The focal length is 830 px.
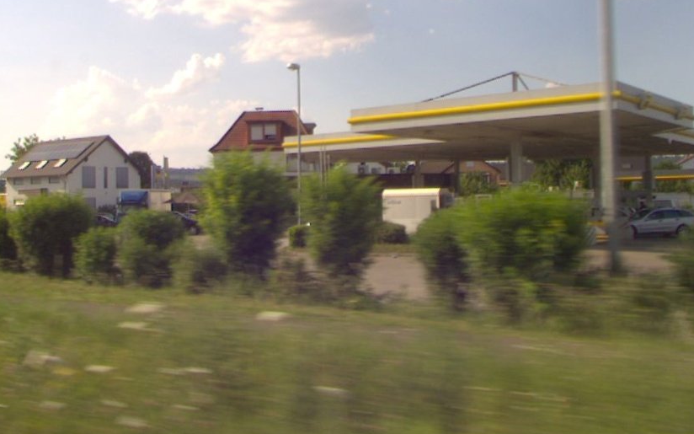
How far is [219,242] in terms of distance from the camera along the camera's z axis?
13.1 meters

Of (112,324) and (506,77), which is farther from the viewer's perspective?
(506,77)

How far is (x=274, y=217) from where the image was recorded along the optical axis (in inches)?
536

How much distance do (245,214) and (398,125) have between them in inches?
892

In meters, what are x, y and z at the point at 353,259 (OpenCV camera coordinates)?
(0.07, 0.61, 12.49)

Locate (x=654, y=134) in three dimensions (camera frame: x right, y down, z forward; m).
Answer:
(14.96, -3.92, 42.93)

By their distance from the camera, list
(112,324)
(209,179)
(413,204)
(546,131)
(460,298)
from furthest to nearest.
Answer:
(413,204) > (546,131) > (209,179) > (460,298) > (112,324)

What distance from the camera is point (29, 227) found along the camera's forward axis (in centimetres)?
1558

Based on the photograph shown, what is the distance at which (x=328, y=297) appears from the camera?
12048 millimetres

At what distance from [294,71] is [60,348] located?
108 feet

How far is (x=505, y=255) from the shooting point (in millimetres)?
10154

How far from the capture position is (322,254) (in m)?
12.2

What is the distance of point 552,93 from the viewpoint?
31715 millimetres

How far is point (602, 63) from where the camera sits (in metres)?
10.5

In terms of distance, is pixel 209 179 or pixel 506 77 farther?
pixel 506 77

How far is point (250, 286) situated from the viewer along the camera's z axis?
12.6 meters

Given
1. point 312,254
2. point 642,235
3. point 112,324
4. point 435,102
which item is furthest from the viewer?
point 642,235

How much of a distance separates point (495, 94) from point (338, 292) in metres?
22.2

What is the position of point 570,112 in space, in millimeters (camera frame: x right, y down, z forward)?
(8024, -3683, 31327)

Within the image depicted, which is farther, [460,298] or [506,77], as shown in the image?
[506,77]

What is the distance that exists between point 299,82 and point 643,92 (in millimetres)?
14516

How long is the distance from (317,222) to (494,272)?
2.92 m

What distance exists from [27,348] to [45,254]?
33.4 ft
